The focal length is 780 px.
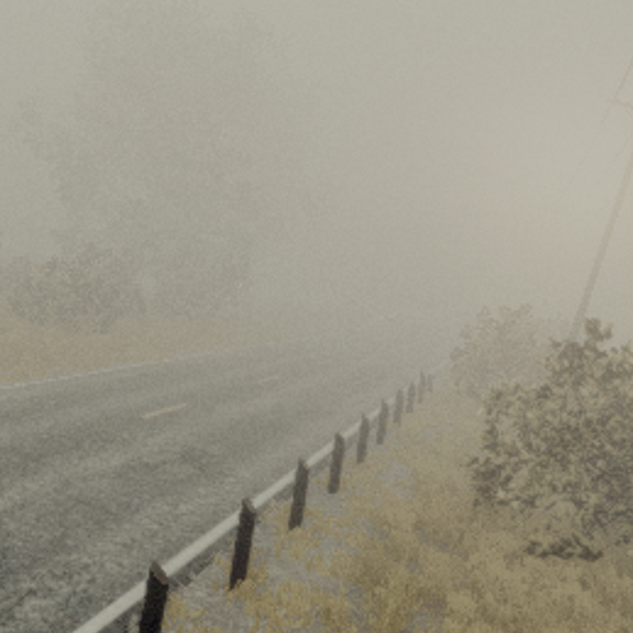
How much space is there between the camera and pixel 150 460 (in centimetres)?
1429

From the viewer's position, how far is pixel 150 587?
7.81m

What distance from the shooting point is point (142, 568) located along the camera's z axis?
10130mm

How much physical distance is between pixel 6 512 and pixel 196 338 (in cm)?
2386

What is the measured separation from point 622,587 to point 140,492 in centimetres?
696

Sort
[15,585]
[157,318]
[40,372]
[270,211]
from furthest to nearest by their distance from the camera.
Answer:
[270,211], [157,318], [40,372], [15,585]

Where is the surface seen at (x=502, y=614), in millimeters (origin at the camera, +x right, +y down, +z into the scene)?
(2277, 3535, 10944)

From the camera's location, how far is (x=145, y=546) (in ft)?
35.3

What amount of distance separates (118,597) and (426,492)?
7572 mm

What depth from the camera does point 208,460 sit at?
1509cm

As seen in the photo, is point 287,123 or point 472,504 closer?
point 472,504

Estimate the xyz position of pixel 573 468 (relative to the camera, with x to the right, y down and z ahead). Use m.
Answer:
(4.01, 2.21, 13.36)

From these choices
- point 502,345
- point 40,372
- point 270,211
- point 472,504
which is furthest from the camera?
point 270,211

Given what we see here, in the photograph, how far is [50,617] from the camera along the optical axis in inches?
336

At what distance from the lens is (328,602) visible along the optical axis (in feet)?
33.0

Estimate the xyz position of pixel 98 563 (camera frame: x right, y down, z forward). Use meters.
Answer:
(-2.58, 2.76, 9.95)

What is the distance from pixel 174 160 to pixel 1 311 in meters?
12.3

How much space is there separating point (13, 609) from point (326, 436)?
36.9 feet

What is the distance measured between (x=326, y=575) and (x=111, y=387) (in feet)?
33.7

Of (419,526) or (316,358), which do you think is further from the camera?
(316,358)

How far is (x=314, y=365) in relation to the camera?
3083 centimetres

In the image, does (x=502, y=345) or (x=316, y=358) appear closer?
(x=502, y=345)
